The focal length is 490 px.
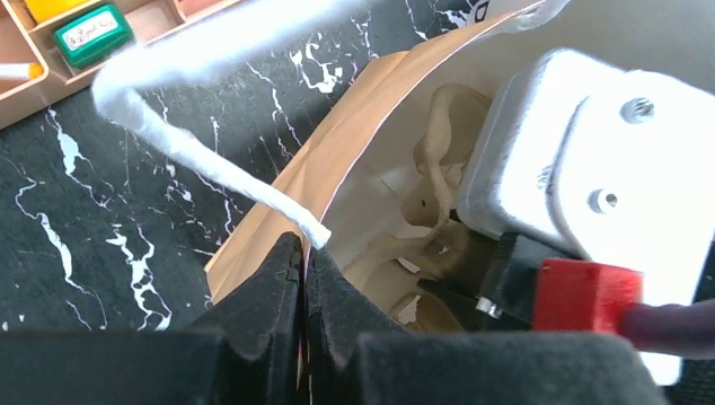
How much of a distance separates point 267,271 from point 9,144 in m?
0.290

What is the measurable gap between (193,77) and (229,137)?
0.050 metres

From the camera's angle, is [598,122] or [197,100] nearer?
[598,122]

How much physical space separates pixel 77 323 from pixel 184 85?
0.609 feet

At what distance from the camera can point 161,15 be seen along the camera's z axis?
0.309 metres

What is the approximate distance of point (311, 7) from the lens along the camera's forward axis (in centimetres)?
36.1

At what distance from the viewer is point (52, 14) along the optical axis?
253mm

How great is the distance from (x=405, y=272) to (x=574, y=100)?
7.65 inches

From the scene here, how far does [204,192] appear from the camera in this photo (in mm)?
350

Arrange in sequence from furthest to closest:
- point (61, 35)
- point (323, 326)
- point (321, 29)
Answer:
point (321, 29) > point (61, 35) > point (323, 326)

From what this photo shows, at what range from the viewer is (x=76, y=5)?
25.5 centimetres

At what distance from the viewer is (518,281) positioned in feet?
0.327

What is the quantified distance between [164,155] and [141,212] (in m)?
0.044

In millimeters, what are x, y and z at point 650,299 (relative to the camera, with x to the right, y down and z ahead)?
(55, 18, 98)

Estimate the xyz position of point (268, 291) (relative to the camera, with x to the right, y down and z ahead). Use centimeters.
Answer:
(-1.8, 1.7, 9.5)

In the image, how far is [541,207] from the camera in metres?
0.101

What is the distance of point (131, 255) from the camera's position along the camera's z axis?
0.337 m

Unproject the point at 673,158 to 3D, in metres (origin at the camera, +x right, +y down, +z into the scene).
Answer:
(0.061, -0.009, 0.099)

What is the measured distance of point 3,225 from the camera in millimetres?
304

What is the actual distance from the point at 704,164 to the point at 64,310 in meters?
0.363

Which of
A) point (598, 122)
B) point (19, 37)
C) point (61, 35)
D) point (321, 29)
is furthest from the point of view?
point (321, 29)

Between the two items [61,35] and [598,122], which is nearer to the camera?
[598,122]

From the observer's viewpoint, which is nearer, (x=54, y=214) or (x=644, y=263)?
(x=644, y=263)
